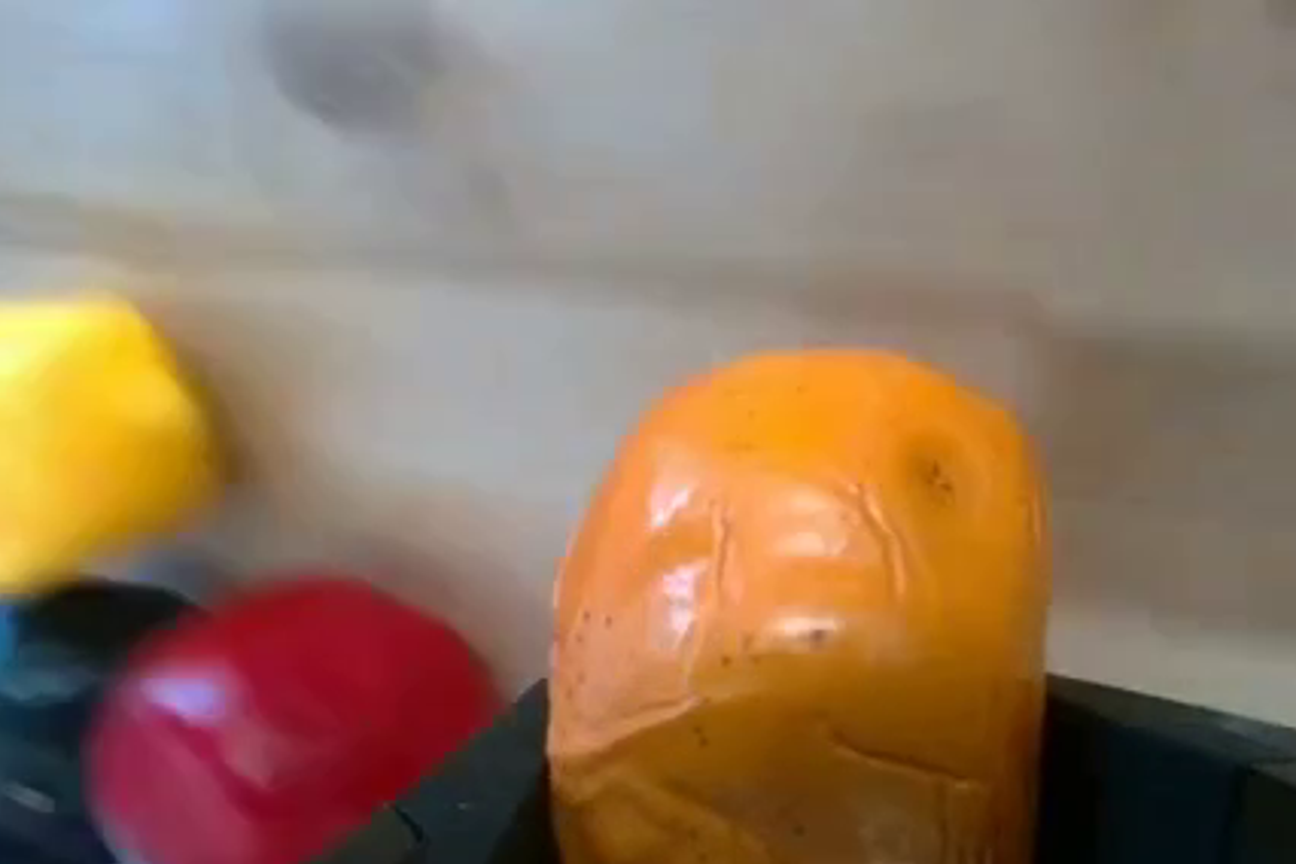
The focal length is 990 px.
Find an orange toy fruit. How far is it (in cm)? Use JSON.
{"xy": [795, 728], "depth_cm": 7.2}
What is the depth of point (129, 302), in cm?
18.2
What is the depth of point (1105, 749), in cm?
7.8
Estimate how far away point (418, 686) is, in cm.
16.9
